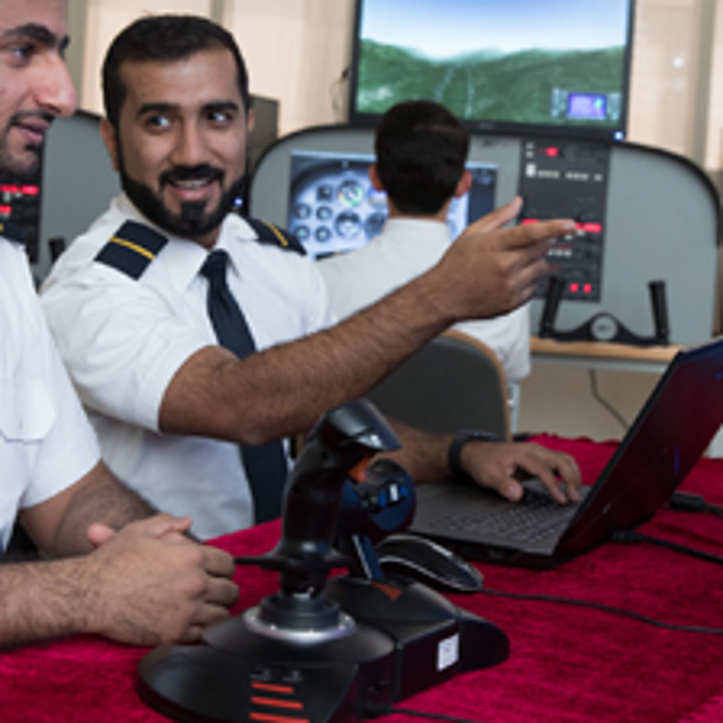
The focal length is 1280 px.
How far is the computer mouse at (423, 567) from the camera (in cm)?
93.9
